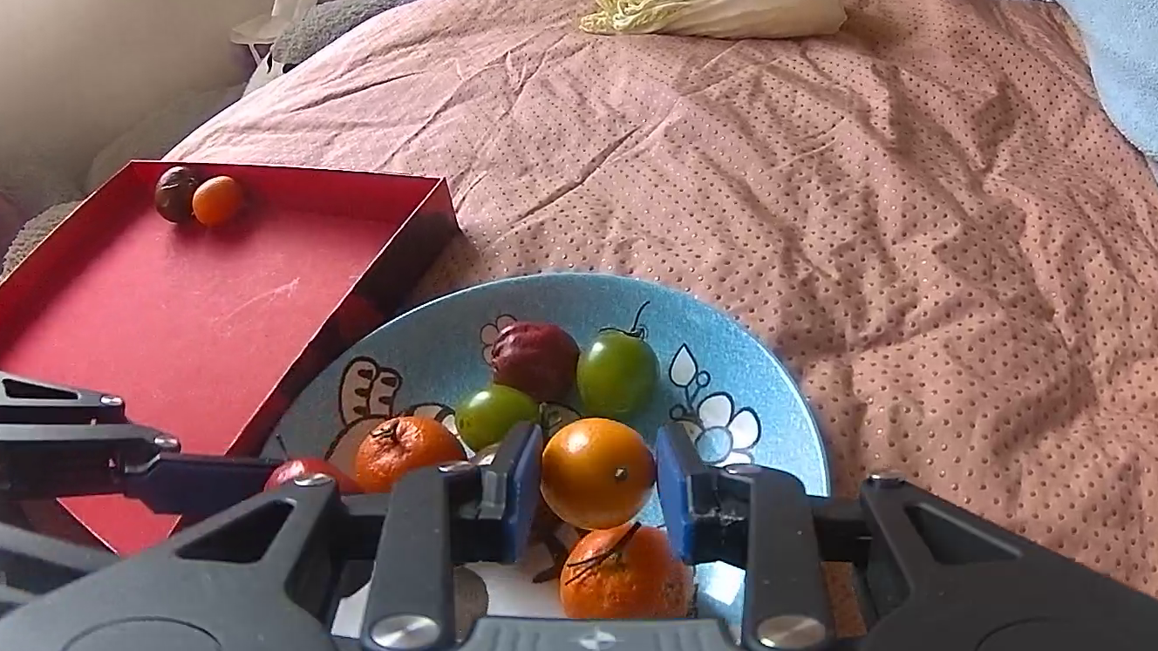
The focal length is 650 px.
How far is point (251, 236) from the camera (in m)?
0.37
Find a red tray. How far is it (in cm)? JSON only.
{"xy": [196, 323], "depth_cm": 31.9}
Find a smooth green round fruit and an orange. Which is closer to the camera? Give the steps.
Smooth green round fruit: at (487, 414), depth ≈ 22.7 cm
Orange: at (598, 464), depth ≈ 13.0 cm
Depths: 13.0 < 22.7
Closer to the camera: orange
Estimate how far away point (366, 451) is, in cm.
21.4
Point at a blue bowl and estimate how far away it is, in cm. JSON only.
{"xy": [743, 410], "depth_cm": 22.6}
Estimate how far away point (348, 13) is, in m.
0.93
